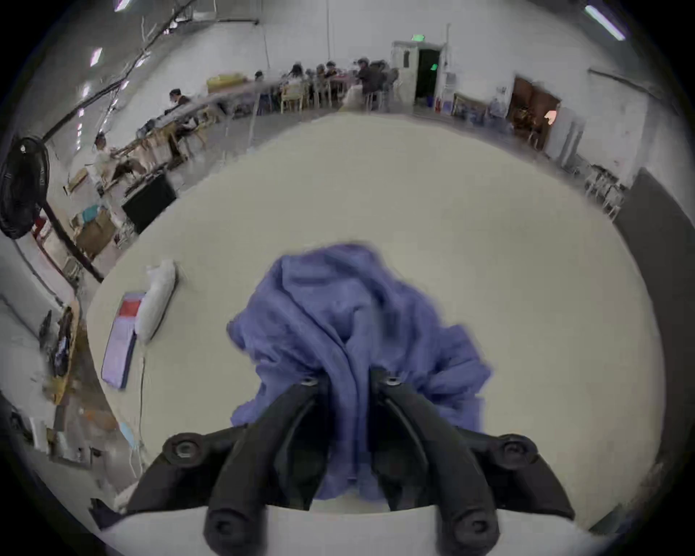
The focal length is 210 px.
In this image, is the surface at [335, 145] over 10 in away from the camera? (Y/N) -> Y.
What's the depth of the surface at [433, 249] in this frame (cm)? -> Somewhere near 29.2 cm.
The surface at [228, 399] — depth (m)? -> Approximately 0.171 m.
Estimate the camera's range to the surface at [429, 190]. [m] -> About 0.395 m from the camera.
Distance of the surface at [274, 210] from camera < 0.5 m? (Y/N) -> Y.
